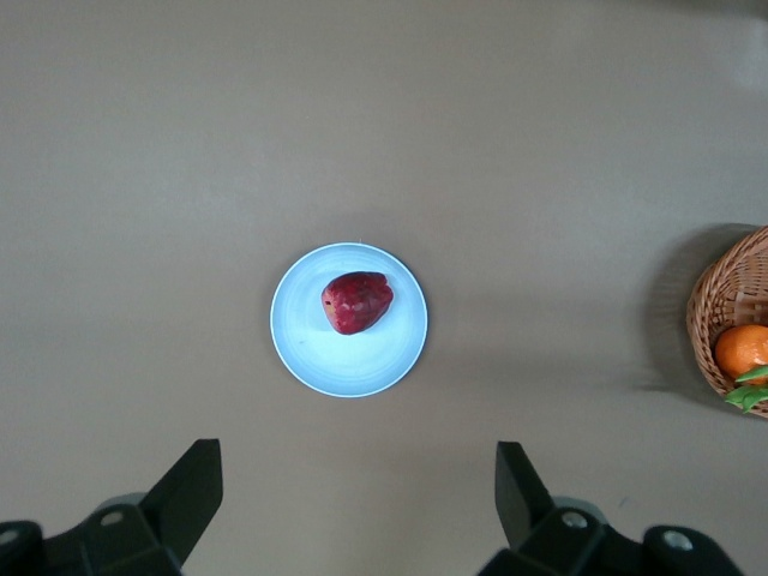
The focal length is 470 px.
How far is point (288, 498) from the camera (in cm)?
64.1
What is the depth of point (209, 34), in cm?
57.0
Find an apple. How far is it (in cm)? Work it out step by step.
Pixel: (357, 301)
Endpoints: (326, 316), (389, 284)
Size in the image = √((389 − 326)² + (316 − 284)²) = 71 px
Physical size ≈ 8.6 cm
Depth = focal length × physical size ÷ size in the image = 470 × 8.6 ÷ 71 = 56.9 cm
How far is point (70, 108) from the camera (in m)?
0.577
